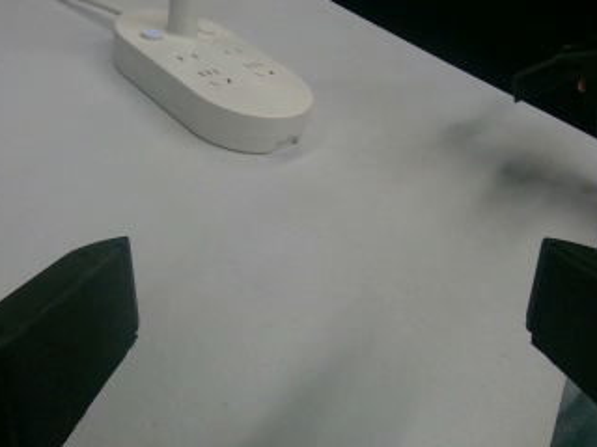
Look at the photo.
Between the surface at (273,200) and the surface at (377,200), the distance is 7.9 cm.
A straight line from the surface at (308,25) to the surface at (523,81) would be 28.5 cm long.
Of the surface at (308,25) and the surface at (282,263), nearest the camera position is the surface at (282,263).
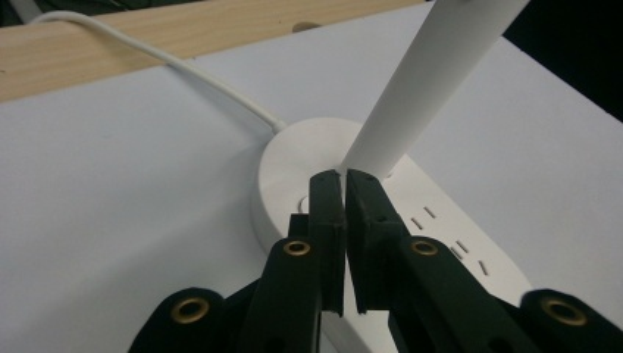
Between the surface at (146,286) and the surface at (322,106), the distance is 16.8 cm.
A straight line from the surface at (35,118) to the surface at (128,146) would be 5.1 cm long.
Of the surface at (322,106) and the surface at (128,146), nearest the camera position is the surface at (128,146).
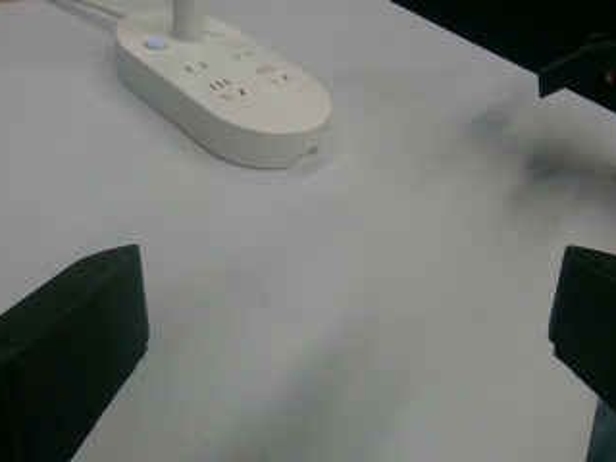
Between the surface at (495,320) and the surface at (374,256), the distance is 7.8 cm.
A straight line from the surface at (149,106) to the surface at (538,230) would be 29.7 cm long.
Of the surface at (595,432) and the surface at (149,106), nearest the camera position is the surface at (595,432).
